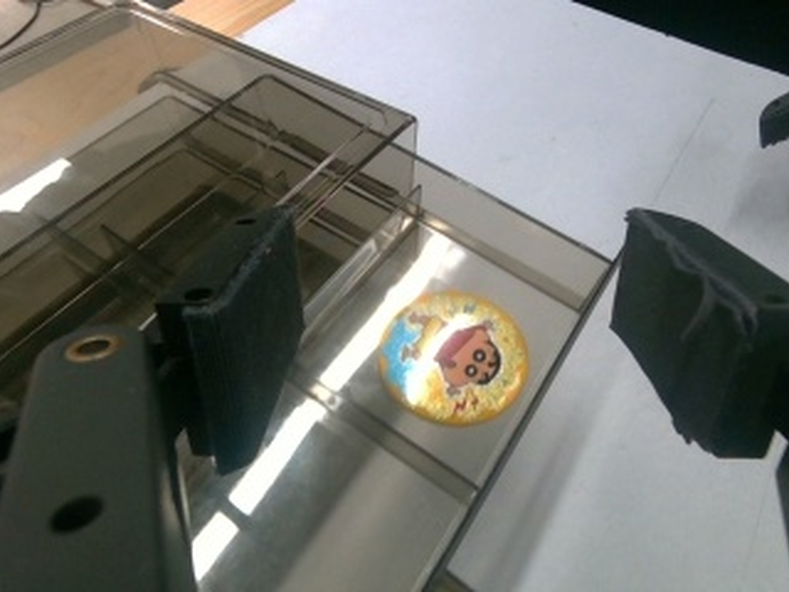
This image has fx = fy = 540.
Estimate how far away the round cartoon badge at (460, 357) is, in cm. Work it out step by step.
Real span ≈ 4.3 cm
Edges: (380, 357), (526, 357)
Apparent span = 526 - 380 = 146 px
Depth = focal length * real span / apparent span = 540 * 4.3 / 146 = 15.9 cm
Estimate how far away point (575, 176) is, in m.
0.312
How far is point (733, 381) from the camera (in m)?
0.078
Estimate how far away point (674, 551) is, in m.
0.199
